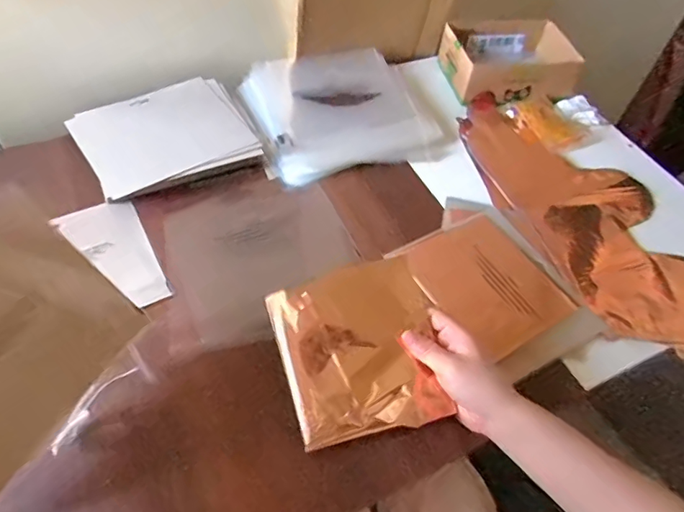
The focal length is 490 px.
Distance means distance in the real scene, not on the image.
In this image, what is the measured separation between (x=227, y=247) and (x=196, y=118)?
209mm

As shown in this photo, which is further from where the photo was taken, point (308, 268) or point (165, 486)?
point (308, 268)

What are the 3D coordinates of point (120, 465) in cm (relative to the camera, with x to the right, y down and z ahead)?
(-19.9, 18.9, 44.3)

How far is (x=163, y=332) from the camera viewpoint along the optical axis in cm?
50.6

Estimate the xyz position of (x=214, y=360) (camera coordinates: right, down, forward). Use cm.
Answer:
(-13.0, 10.6, 49.9)

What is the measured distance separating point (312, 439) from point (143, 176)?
0.387 metres

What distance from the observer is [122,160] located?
24.38 inches

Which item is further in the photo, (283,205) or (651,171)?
(651,171)

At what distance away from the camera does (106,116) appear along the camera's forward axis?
0.651 metres

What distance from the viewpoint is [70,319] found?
0.405 metres

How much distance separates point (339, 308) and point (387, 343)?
5.4 centimetres

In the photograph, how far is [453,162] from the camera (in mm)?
697

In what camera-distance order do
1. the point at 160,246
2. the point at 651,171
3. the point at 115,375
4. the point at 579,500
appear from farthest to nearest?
1. the point at 651,171
2. the point at 160,246
3. the point at 115,375
4. the point at 579,500

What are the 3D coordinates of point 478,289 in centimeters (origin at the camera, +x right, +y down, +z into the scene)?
(15.7, 3.9, 56.7)

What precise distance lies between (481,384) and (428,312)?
0.084m

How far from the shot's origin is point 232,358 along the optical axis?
1.657ft

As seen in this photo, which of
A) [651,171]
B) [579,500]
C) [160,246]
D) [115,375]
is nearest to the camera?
[579,500]

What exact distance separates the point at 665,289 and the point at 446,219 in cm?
26.7

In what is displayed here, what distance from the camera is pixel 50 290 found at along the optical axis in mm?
388

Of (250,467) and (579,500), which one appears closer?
(579,500)

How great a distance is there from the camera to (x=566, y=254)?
600mm

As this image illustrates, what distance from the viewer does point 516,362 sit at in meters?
0.556

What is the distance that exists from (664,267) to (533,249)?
163 millimetres
